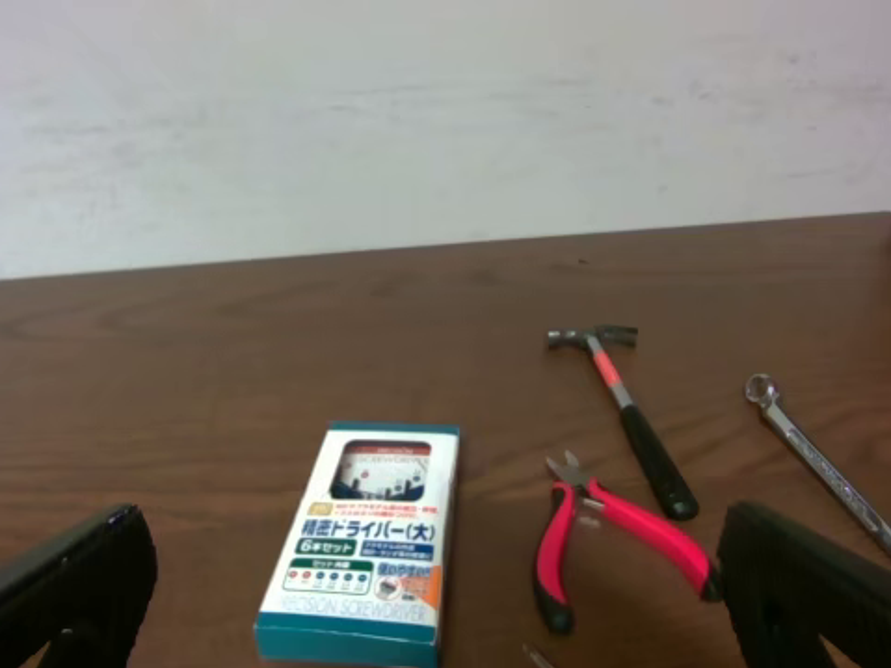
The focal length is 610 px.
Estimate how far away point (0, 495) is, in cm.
34.6
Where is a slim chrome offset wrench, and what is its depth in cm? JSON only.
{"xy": [761, 393], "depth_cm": 38.8}
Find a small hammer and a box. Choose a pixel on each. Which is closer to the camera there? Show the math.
Small hammer: at (676, 499), depth ≈ 30.5 cm
Box: at (352, 596), depth ≈ 25.4 cm
Depths: 25.4 < 30.5
Answer: box
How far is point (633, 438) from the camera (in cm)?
34.8
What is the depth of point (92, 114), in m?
0.521
